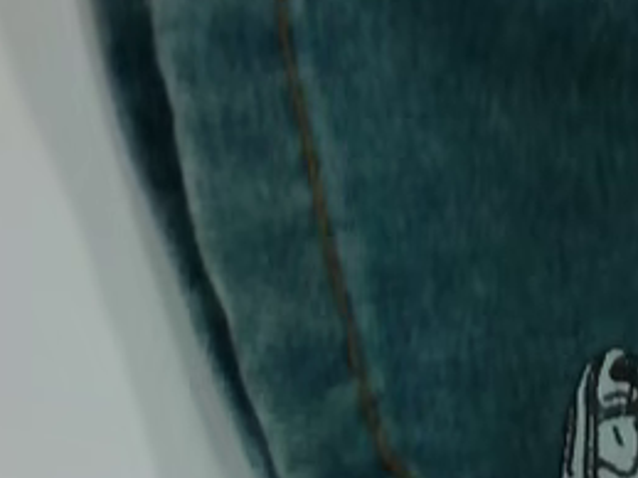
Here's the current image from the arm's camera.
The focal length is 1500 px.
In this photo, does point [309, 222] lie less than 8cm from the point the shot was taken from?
No.

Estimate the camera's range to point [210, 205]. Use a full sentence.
Point [210, 205] is at a depth of 16.8cm.

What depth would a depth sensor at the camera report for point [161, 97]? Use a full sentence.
Point [161, 97] has a depth from the camera of 17.1cm.

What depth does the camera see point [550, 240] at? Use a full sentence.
The camera sees point [550, 240] at a depth of 18.7cm.

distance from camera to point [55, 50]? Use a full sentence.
From the viewpoint of this photo, point [55, 50] is 16.8cm away.

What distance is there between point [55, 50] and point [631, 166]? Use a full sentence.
Taking depth into account, point [55, 50] and point [631, 166] are 7.3cm apart.

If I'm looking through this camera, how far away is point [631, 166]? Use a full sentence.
The z-distance from the camera to point [631, 166] is 19.2cm.

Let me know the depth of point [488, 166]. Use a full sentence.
The range from the camera to point [488, 166] is 18.4cm.

